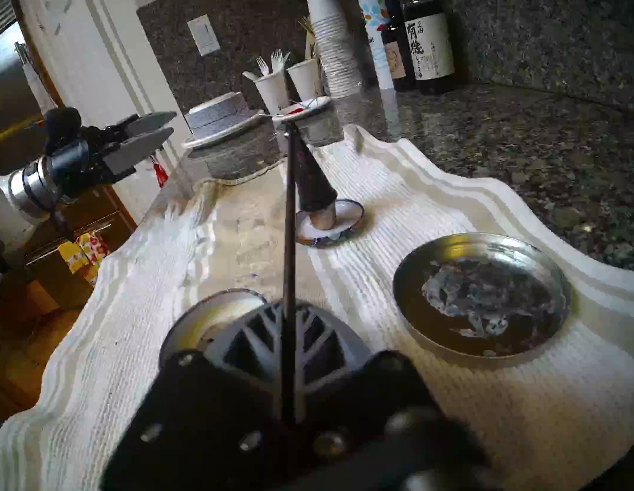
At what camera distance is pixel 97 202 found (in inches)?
63.45

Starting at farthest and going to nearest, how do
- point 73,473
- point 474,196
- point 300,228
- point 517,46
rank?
point 517,46
point 300,228
point 474,196
point 73,473

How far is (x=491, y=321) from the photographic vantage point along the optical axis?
0.130m

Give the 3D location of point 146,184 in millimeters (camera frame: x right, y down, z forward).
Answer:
(-879, -311, 1365)

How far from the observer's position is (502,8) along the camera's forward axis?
336mm

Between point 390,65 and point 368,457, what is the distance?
0.660 meters

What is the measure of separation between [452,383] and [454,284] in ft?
0.178

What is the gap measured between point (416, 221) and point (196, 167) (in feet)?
1.719

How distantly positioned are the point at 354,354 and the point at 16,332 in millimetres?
3097

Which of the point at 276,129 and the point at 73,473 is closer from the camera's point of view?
the point at 73,473

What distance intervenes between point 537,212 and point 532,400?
13.5 centimetres

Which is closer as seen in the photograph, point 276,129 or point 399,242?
point 399,242

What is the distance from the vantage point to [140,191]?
4.704 feet

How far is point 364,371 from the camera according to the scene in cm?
7.6

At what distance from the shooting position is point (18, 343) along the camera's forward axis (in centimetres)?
169.5

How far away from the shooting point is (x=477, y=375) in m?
0.115

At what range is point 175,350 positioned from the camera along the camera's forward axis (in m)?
0.135

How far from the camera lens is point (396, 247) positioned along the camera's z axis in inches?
7.53

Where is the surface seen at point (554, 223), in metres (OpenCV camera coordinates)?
(0.151, -0.012, 0.171)

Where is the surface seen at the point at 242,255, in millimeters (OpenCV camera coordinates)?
(-62, 9, 236)

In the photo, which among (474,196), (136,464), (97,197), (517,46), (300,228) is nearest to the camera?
(136,464)

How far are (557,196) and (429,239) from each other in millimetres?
103

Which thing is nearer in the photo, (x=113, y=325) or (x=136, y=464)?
(x=136, y=464)
